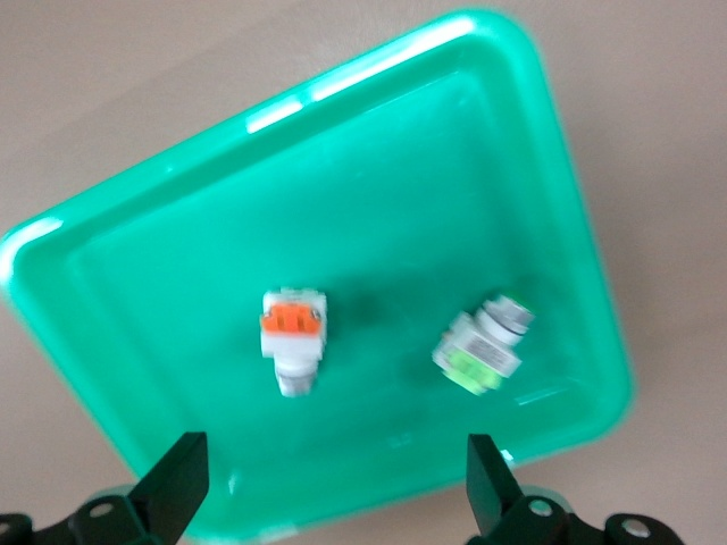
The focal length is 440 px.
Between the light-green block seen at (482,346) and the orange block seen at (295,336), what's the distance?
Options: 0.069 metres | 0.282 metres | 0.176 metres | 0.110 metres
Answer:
0.110 metres
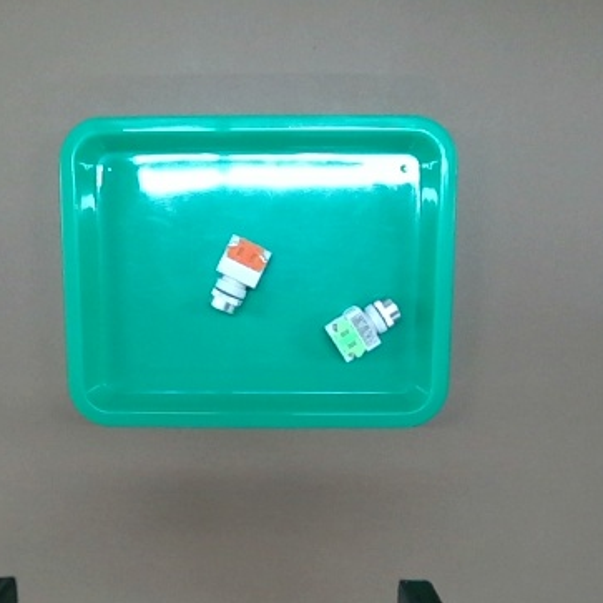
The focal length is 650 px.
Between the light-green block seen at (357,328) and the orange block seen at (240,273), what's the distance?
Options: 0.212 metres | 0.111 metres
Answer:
0.111 metres
